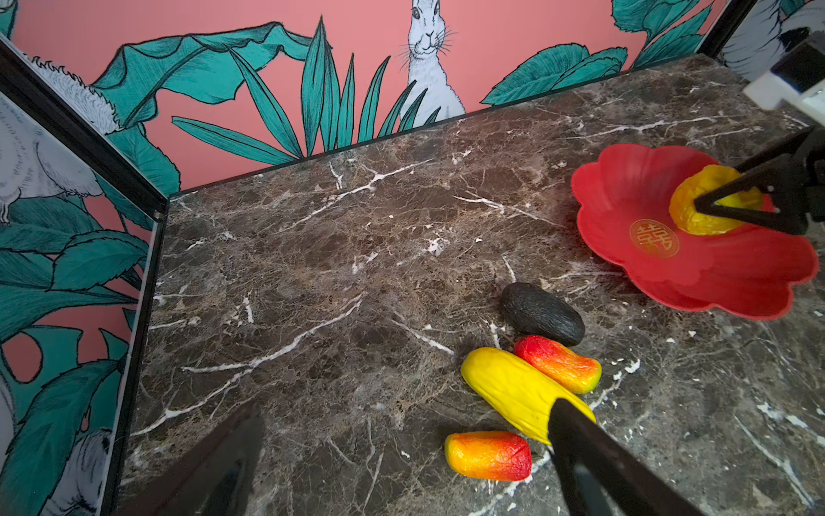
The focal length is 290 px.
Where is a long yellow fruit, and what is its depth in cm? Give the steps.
Position in the image: (508, 382)
Edges: (508, 421), (542, 373)
Size in the image = sqrt((542 - 508)^2 + (421 - 373)^2) = 59 px
Real size: about 5.3 cm
Distance = focal length * real size / size in the image = 290 * 5.3 / 59 = 26.1 cm
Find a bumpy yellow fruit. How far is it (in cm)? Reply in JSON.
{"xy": [694, 222], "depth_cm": 33.0}
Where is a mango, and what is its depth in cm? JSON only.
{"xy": [577, 371], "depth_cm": 28.9}
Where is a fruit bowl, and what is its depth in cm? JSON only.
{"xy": [734, 271], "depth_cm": 34.6}
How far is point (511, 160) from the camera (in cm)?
51.5
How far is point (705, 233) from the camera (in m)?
0.34
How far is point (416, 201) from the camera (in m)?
0.48
